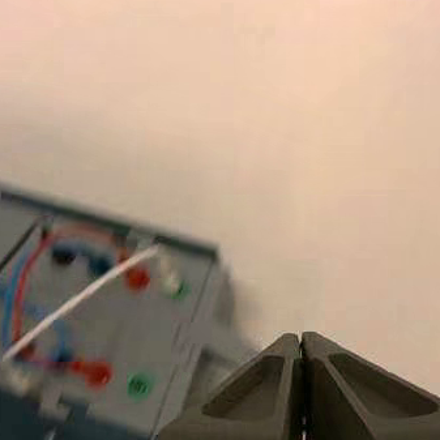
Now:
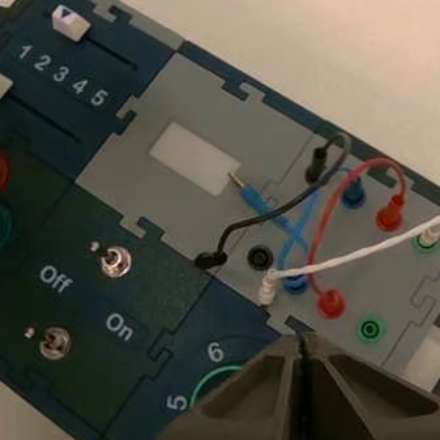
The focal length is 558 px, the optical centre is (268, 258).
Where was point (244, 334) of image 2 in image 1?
[19, 427]
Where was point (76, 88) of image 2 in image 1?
out of view
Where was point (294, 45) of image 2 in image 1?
[53, 139]
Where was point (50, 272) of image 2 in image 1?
out of view
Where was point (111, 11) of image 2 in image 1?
out of view
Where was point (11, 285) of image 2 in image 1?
out of view
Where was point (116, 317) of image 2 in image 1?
out of view
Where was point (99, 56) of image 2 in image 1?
out of view
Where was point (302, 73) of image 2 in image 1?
[65, 163]
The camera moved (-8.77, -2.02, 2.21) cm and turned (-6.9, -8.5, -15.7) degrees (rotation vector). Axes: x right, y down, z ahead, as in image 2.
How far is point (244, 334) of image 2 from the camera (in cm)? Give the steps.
Match in image 1: (19, 427)
Lens distortion: small
Without the rotation = (19, 427) rotated by (6.9, 8.5, 15.7) degrees = (92, 293)
Disparity in x = 92 - 244 = -152 px
Pixels from centre = 92 - 268 = -176 px
Depth = (focal length * move right - pixels from centre * move ahead) / disparity = (558 * (-8.77) - (-176) * 2.21) / (-152) = (-4893.66 - (-388.96)) / (-152) = -4504.7 / (-152) = 29.6 cm
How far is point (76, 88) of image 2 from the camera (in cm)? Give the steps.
Match in image 1: out of view, so can't triangulate
Depth: about 32.9 cm
